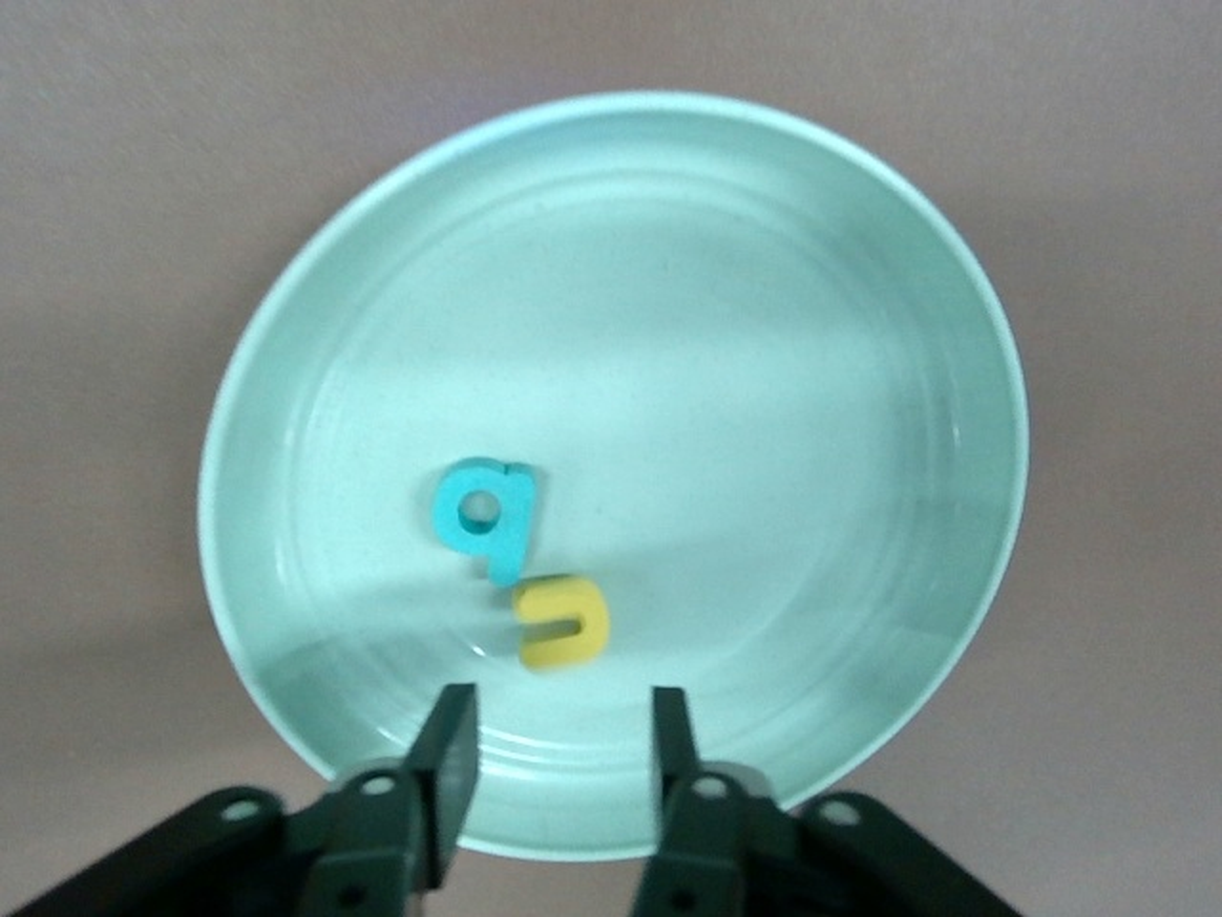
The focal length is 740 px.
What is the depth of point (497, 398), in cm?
17.9
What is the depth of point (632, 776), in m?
0.221
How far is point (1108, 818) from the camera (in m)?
0.289
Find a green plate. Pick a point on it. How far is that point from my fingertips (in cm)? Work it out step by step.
Where the fingertips would meet: pixel (567, 730), depth ~ 16.4 cm
Green plate: pixel (764, 346), depth ~ 18.6 cm
Ahead = object depth - fingertip depth = 18.6 - 16.4 = 2.2 cm
Right of the fingertips ~ 4.8 cm
Down from the fingertips ~ -8.9 cm
Distance = sqrt(ahead**2 + right**2 + down**2) = sqrt(2.2**2 + 4.8**2 + (-8.9)**2) = 10.3 cm
